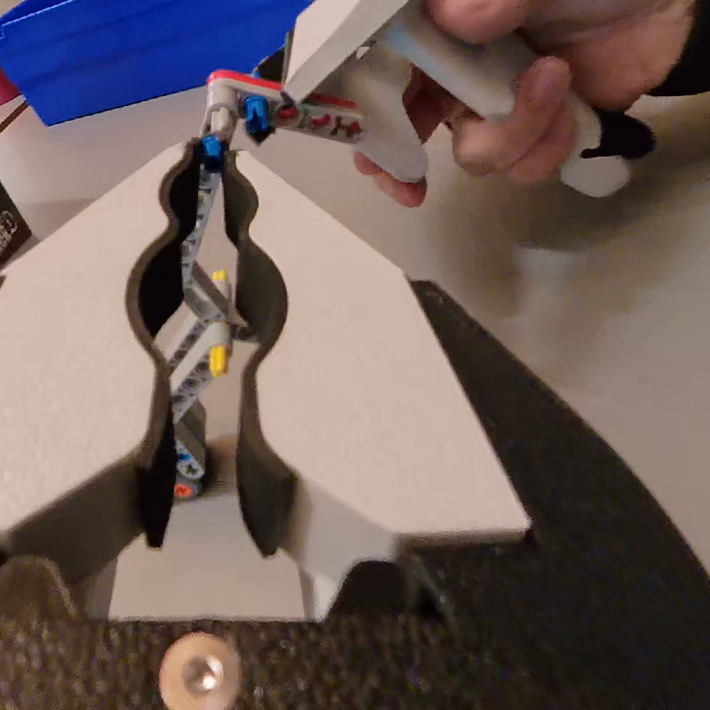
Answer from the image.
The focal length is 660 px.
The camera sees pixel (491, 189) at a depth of 31.2 cm.
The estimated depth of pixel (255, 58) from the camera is 49.0 cm.
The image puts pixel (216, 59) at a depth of 49.1 cm.
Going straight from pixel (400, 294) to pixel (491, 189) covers 23.1 cm.
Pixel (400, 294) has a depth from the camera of 9.8 cm.
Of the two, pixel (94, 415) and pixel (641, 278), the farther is pixel (641, 278).
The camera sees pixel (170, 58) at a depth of 49.2 cm.
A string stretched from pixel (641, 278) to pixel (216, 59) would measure 37.5 cm.
